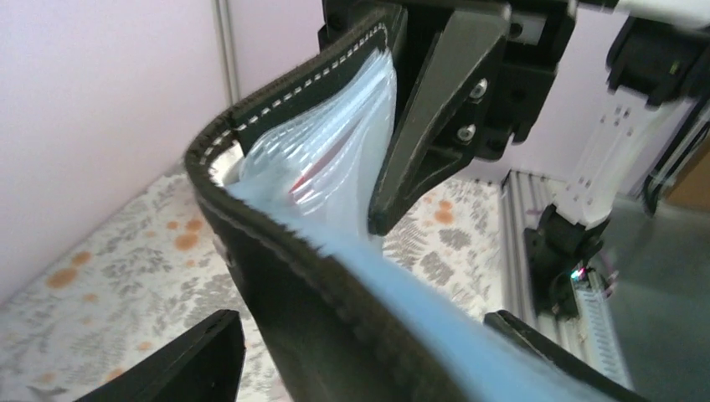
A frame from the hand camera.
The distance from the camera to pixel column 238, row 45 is 86.9 cm.
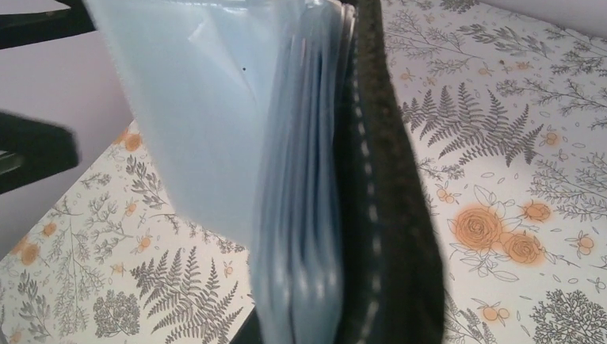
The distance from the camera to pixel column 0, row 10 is 38.2 cm.
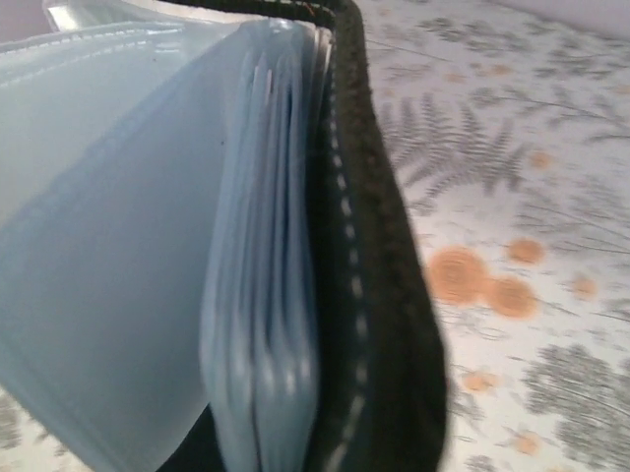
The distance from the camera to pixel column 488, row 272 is 33.3 cm.
